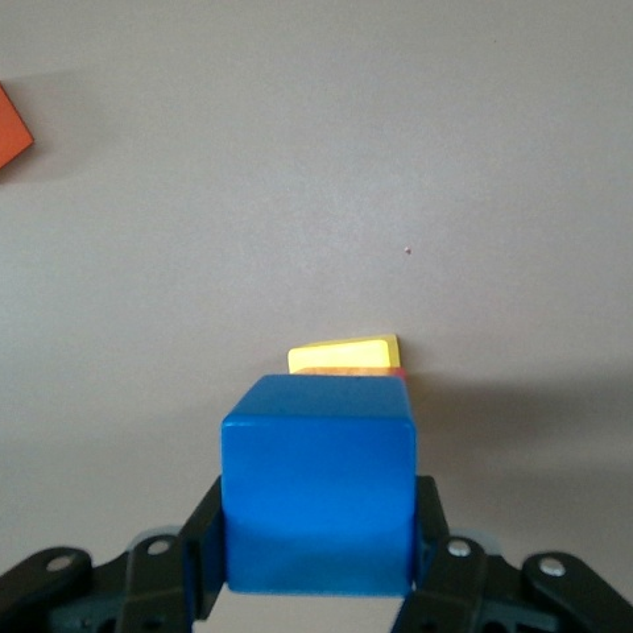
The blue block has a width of 0.049 m.
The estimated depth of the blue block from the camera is 0.127 m.
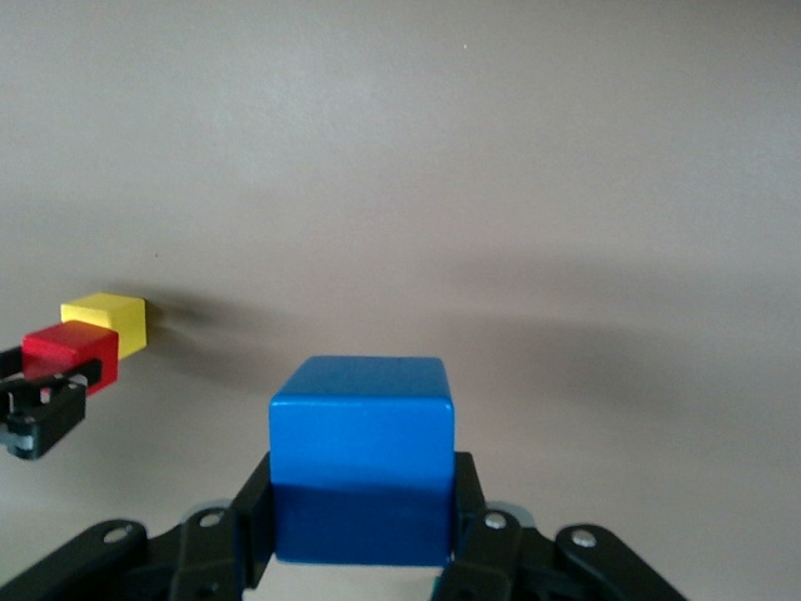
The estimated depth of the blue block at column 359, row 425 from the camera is 0.128 m.
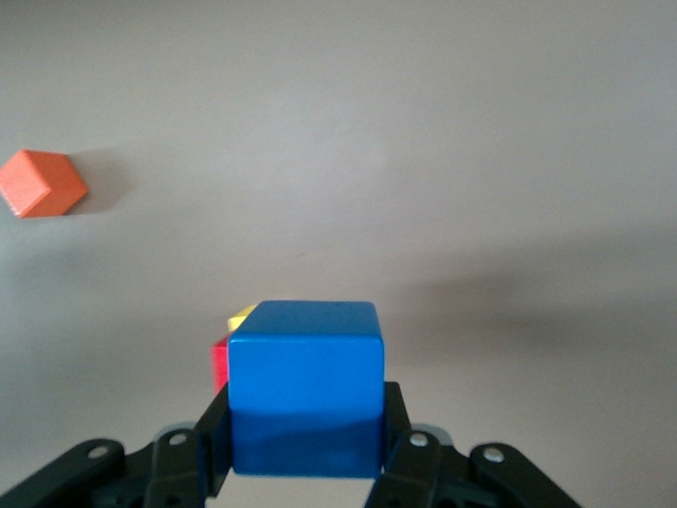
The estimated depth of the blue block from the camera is 0.128 m.
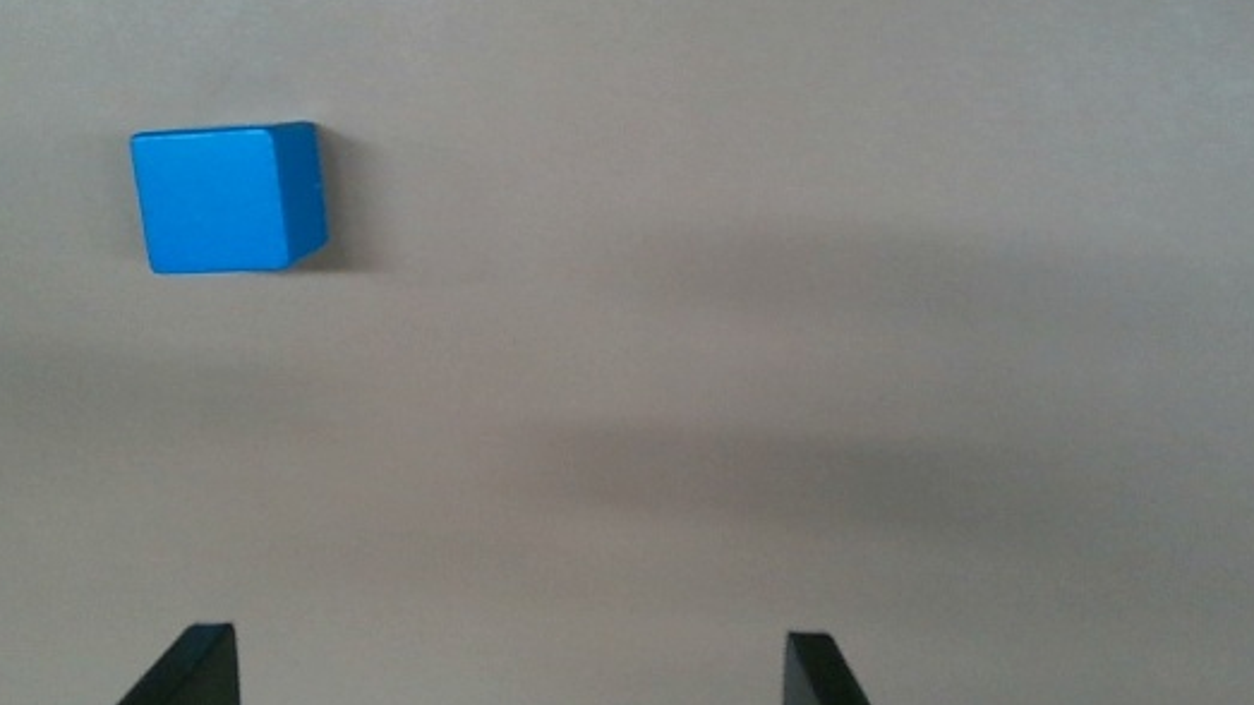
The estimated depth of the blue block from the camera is 0.310 m.
